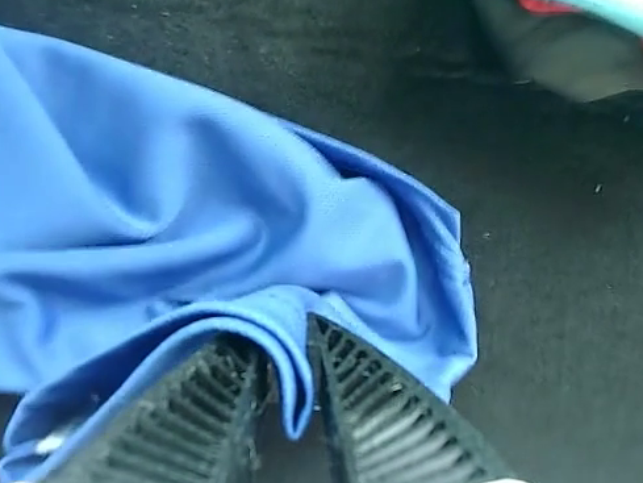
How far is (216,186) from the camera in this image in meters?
0.171

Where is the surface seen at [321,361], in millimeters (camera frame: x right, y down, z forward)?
(0, 23, 116)

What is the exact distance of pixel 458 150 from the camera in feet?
0.737

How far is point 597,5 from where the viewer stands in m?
0.158

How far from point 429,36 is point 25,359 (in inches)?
6.84

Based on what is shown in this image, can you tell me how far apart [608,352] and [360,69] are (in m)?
0.145

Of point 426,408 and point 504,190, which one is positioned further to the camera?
point 504,190

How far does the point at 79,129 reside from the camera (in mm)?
174

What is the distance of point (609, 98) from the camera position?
0.773 ft

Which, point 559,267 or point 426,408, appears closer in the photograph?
point 426,408

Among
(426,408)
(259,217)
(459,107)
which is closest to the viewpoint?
(426,408)

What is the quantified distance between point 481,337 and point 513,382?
0.83 inches

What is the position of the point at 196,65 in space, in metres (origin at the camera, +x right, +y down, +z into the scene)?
(-0.044, -0.061, 0.207)

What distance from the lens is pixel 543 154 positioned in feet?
0.758

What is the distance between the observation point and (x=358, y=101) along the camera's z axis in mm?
217

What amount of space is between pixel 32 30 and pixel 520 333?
0.668 feet

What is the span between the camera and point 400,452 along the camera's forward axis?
0.090 meters

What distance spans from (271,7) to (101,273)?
111 mm

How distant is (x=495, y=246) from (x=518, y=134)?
1.72 inches

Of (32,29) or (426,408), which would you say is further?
(32,29)

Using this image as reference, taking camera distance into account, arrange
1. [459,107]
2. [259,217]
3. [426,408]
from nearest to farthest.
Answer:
[426,408] → [259,217] → [459,107]

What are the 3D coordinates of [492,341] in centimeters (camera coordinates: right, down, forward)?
(6.4, 3.8, 22.7)

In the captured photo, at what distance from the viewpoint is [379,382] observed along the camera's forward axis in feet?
0.345
